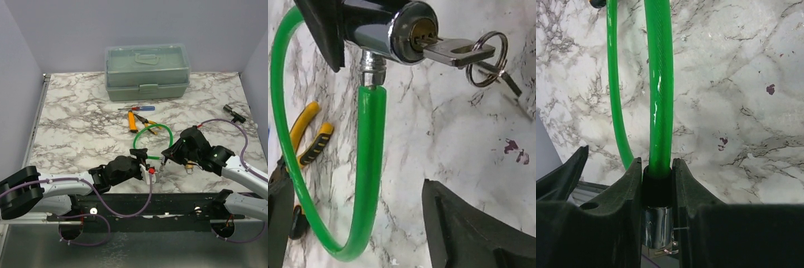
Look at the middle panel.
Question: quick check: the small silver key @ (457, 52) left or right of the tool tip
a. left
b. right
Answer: b

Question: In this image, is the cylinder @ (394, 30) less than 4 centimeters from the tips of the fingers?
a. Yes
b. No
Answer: b

